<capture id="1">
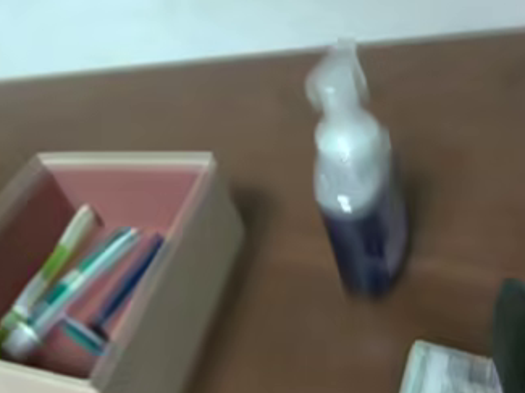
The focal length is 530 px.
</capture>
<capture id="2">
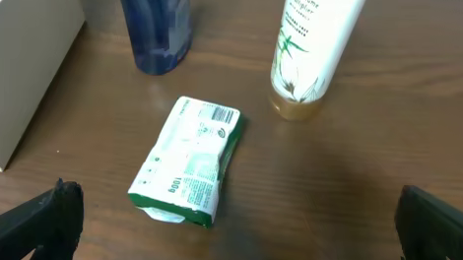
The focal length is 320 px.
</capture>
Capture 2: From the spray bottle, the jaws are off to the right as seen in the photo.
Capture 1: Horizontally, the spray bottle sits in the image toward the right.
